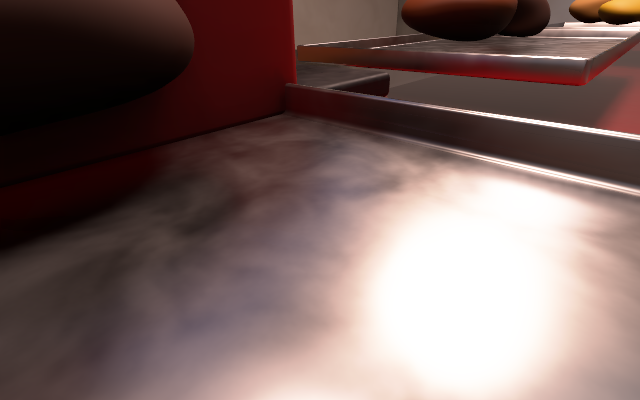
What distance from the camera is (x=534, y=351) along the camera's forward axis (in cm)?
9.1

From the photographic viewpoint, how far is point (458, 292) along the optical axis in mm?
111

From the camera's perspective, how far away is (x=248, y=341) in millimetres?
96

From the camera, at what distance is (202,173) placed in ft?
0.66

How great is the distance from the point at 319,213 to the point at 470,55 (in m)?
0.49

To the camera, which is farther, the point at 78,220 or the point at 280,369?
the point at 78,220

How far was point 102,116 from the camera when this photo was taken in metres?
0.21

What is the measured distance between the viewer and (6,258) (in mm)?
132

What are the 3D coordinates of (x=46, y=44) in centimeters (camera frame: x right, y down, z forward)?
(-10.3, -5.8, 12.8)

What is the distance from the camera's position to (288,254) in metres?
0.13

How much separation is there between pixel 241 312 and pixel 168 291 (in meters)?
0.03

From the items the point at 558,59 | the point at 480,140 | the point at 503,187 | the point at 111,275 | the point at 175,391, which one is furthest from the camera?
the point at 558,59

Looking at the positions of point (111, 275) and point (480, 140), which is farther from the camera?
point (480, 140)

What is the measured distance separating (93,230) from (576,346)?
18.0cm

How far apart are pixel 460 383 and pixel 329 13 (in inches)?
136.86

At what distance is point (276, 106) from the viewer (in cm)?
31.4

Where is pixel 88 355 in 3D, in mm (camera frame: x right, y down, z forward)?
(-63, 43, 93)

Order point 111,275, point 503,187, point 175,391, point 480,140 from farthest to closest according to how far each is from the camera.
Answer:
point 480,140 → point 503,187 → point 111,275 → point 175,391

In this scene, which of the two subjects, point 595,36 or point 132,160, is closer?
point 132,160

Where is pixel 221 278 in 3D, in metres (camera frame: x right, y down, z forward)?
(-0.035, 0.028, 0.119)

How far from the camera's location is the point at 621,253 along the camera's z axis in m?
0.13

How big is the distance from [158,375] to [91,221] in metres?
0.10
